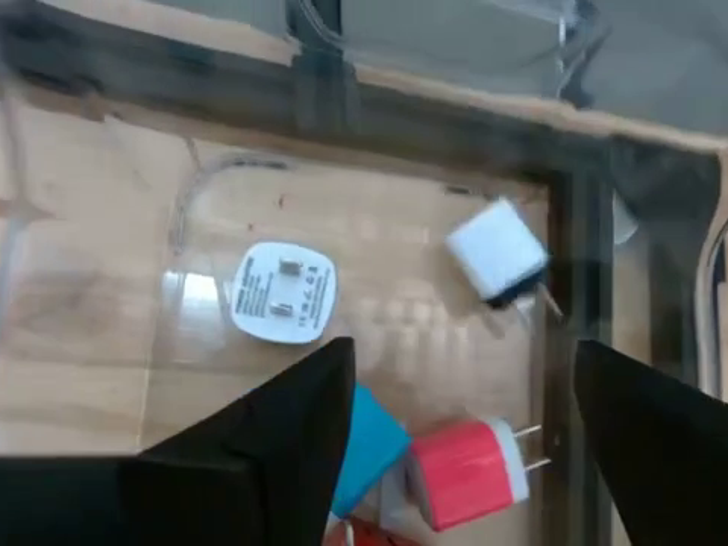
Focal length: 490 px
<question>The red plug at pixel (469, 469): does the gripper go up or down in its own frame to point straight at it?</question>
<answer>Down.</answer>
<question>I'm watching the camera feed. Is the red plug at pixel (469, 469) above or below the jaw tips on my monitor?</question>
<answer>Below.</answer>
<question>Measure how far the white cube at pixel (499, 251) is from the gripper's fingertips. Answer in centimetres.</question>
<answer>9.9 centimetres.</answer>
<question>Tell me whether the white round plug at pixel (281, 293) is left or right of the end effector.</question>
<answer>Left.</answer>
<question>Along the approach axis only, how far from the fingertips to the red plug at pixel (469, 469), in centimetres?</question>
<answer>3.0 centimetres.</answer>
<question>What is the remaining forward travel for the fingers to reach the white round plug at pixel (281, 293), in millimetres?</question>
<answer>38 millimetres.</answer>
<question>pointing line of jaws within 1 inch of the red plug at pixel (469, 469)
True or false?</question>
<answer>False.</answer>
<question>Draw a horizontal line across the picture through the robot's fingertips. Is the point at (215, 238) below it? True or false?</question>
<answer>False.</answer>
